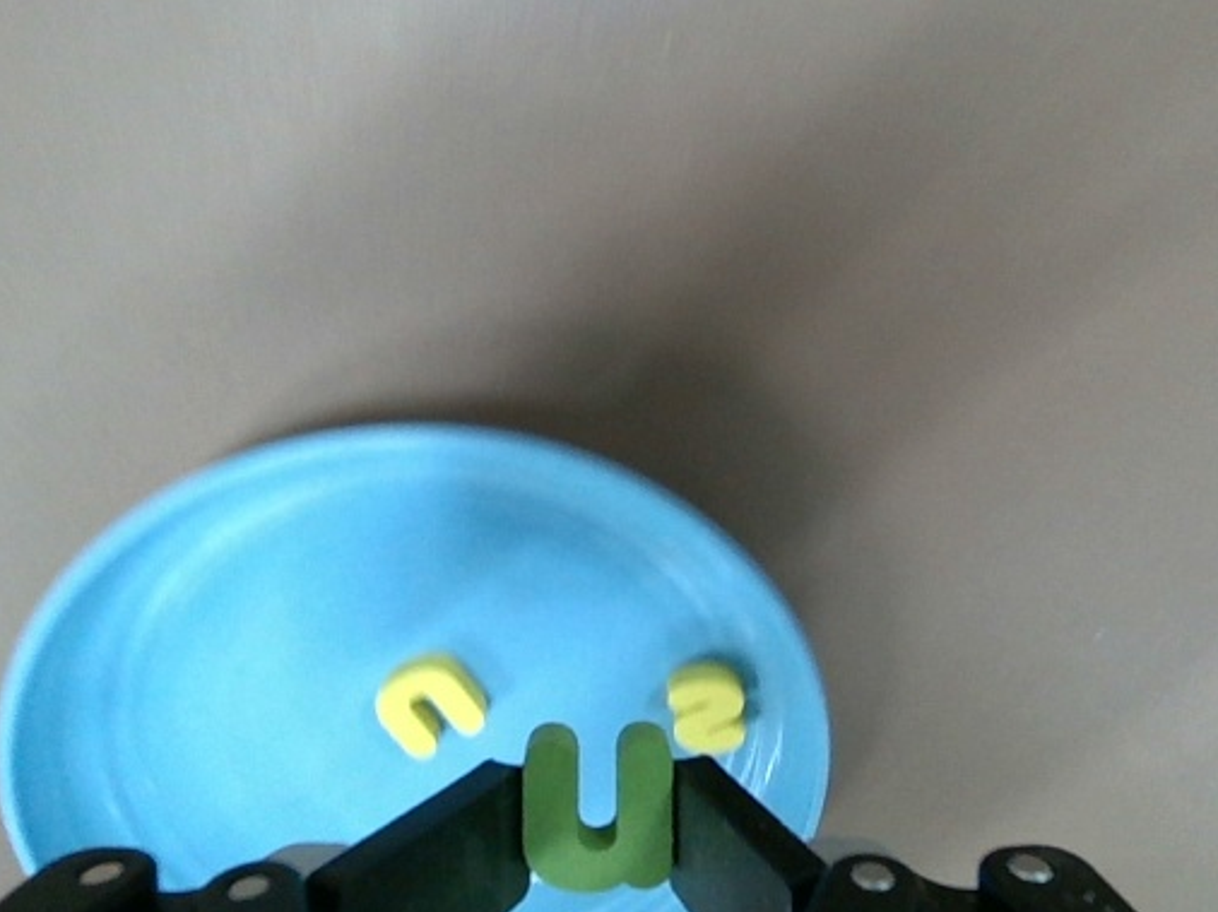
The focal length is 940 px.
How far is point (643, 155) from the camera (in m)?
0.204
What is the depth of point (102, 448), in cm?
21.4
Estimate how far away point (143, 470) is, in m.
0.217
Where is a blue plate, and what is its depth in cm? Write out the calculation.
Position in the image: (186, 720)
Opposite edges: (9, 680), (788, 613)
Size in the image = √((788 - 9)² + (680 - 613)²) = 782 px
Real size ≈ 17.9 cm
Depth = focal length · real size / size in the image = 940 · 17.9 / 782 = 21.5 cm
